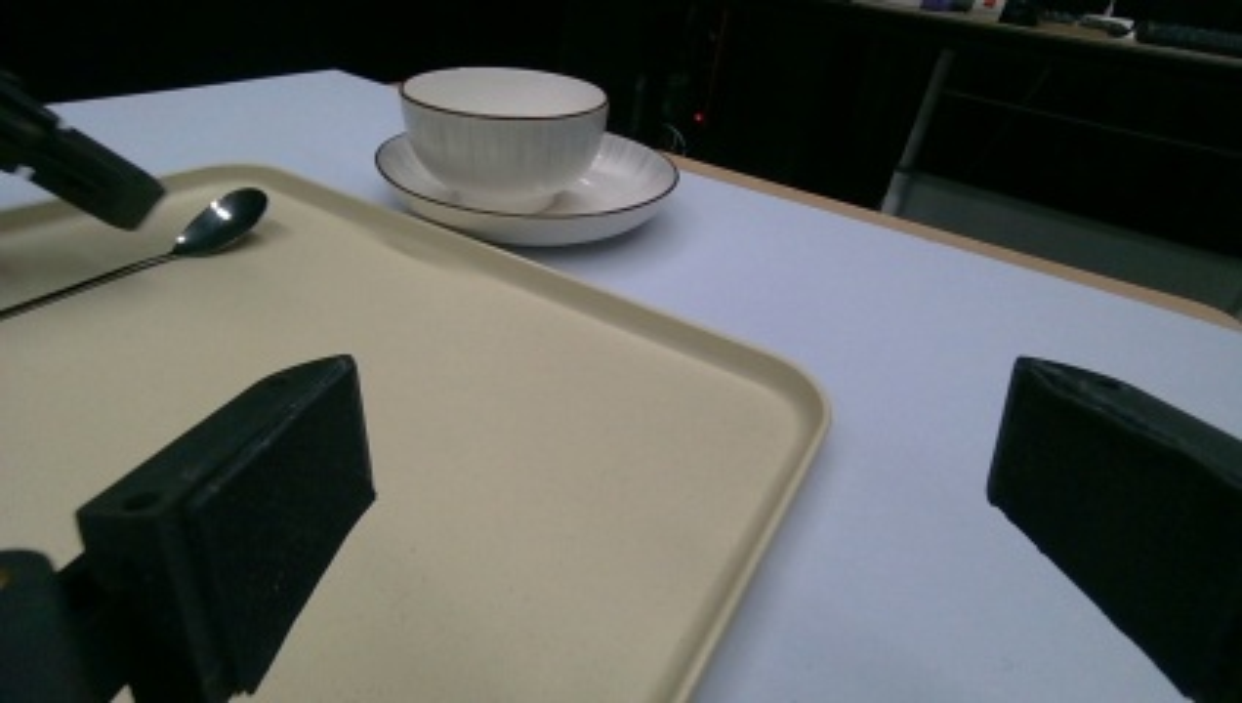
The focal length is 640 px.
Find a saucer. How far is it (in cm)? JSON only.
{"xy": [575, 221], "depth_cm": 32.3}
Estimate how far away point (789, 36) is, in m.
1.557
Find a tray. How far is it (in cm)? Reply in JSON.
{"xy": [596, 437], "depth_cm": 22.7}
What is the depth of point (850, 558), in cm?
19.7
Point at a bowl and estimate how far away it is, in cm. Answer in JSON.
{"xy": [505, 124], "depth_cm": 30.7}
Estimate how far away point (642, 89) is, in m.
1.794
